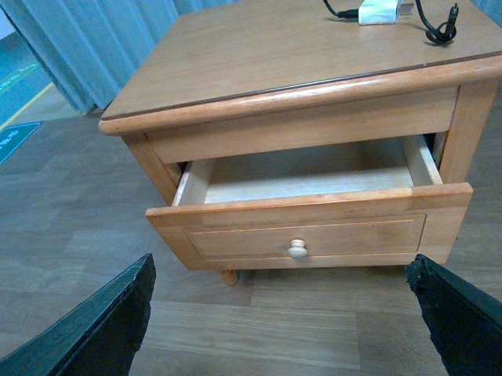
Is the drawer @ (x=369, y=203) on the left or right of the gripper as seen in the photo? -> Right
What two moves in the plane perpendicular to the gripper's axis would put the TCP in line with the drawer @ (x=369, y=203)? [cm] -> 11.3 cm to the right, 10.3 cm down
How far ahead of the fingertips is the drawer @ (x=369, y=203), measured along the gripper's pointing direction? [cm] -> 19.9 cm
